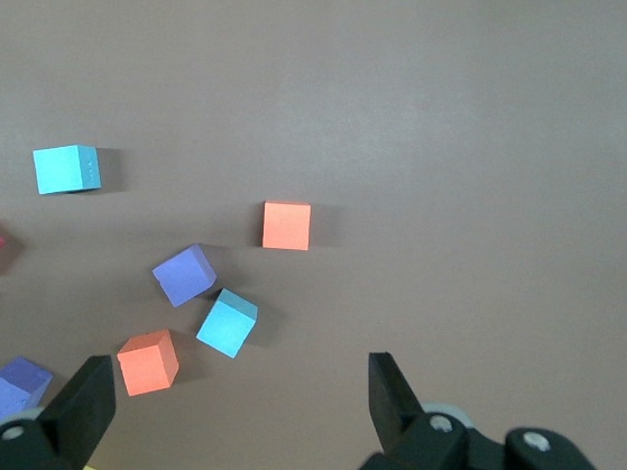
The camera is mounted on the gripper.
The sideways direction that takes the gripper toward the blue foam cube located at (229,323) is left.
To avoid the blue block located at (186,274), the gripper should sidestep right.
